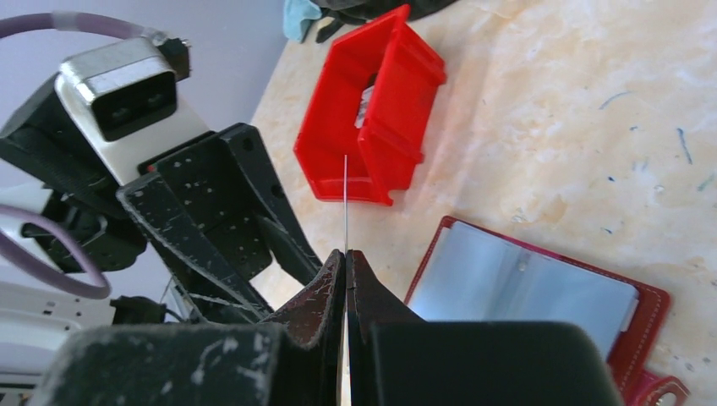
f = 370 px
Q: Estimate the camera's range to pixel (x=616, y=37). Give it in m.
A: 0.258
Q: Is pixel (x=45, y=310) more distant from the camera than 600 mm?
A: no
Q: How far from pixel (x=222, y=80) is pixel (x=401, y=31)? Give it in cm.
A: 56.8
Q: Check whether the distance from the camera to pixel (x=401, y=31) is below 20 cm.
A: no
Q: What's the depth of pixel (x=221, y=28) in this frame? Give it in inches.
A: 29.8
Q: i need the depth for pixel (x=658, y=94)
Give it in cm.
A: 22.6
